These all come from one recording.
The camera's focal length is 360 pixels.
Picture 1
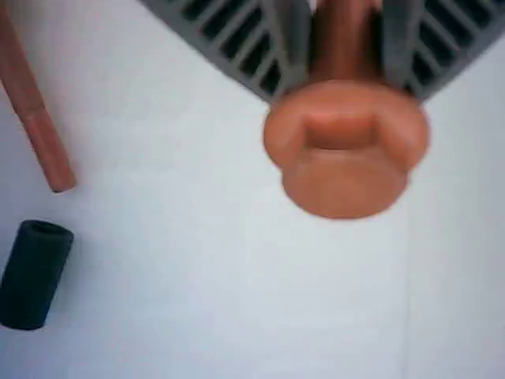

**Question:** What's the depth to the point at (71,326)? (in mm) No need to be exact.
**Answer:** The camera is 269 mm from the point at (71,326).

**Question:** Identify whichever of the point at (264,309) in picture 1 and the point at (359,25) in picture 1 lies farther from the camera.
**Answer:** The point at (264,309) in picture 1 sits farther back.

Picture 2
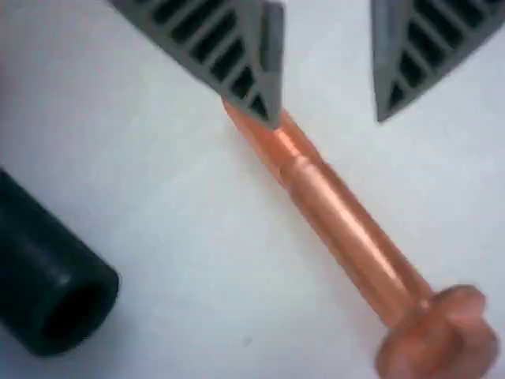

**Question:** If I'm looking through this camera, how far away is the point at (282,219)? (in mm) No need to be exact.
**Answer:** It's 185 mm away.

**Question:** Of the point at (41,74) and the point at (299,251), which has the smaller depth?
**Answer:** The point at (41,74) is closer.

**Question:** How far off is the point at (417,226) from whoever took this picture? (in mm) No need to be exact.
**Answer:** 189 mm.

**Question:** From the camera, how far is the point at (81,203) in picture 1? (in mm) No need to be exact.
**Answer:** Close to 291 mm.

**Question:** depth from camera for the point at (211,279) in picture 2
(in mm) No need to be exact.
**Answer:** Somewhere near 208 mm.

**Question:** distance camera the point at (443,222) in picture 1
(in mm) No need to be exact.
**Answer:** Roughly 252 mm from the viewpoint.

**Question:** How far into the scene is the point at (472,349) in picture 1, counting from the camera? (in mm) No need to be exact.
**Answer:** It's about 231 mm away.

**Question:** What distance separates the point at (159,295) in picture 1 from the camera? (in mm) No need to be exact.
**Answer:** Maybe 266 mm.

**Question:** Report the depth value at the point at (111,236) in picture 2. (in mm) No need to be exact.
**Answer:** The depth is 199 mm.

